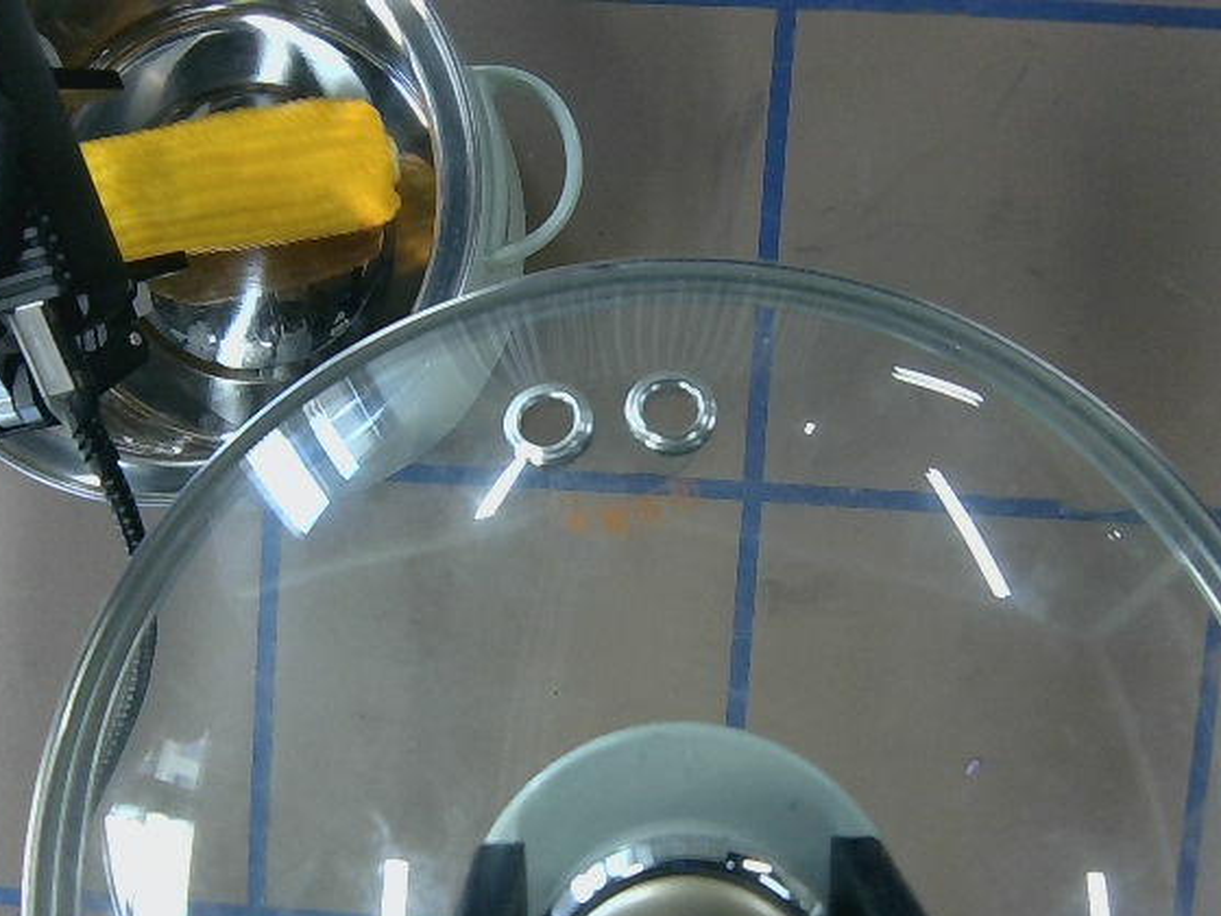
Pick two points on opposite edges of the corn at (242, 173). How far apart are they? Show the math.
Actual size ≈ 5.1 cm
Edges: (234, 113), (252, 244)
Apparent size = √((252 − 234)² + (244 − 113)²) = 132 px
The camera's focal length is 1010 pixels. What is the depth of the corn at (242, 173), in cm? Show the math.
Distance = focal length × actual size / apparent size = 1010 × 5.1 / 132 = 39.0 cm
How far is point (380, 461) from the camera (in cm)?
22.8
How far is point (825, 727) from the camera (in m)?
0.50
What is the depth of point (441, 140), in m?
0.37
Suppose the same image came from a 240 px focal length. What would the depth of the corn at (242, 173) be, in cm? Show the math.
Distance = focal length × actual size / apparent size = 240 × 5.1 / 132 = 9.3 cm
